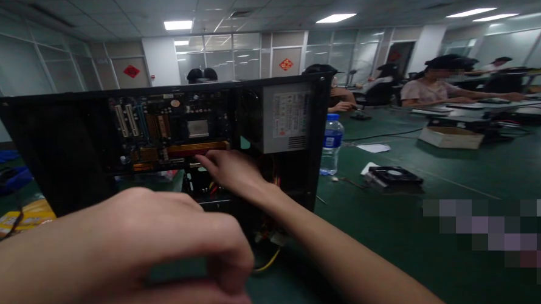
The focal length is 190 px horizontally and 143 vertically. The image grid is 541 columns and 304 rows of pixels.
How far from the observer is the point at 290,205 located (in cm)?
29.9

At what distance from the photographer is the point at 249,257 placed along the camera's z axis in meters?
0.099

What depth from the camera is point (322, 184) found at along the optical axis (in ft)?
2.050

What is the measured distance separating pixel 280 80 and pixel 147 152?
0.322m

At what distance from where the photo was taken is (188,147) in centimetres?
38.8

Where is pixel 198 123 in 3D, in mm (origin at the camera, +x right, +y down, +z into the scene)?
(-149, -79, 377)

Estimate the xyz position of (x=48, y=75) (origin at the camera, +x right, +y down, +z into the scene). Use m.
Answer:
(-3.864, -1.777, 2.130)

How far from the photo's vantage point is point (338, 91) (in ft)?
5.510

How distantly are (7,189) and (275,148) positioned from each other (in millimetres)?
718

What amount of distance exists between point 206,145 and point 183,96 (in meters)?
0.149

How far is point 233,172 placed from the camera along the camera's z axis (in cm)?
30.6

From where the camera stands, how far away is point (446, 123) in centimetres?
113.4

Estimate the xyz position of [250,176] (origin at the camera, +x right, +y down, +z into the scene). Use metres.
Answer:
(-0.033, 0.051, 0.313)

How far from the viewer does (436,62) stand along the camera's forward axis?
2.342m

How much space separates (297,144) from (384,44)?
35.646 feet

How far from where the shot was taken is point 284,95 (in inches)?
10.70
